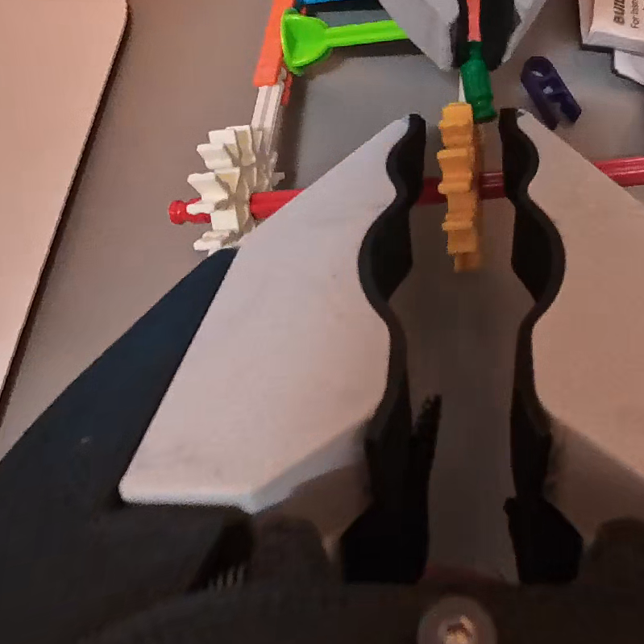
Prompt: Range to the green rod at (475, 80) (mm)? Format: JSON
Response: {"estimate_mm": 128}

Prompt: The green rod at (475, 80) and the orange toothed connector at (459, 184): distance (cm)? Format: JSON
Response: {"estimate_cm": 2.5}

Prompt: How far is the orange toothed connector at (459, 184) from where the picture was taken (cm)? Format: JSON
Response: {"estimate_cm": 12.3}

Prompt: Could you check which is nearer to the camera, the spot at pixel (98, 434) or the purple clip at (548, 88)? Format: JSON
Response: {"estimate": "spot at pixel (98, 434)"}

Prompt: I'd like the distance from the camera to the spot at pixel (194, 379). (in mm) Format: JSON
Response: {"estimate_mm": 82}

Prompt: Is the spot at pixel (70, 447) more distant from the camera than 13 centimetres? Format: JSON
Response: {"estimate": false}

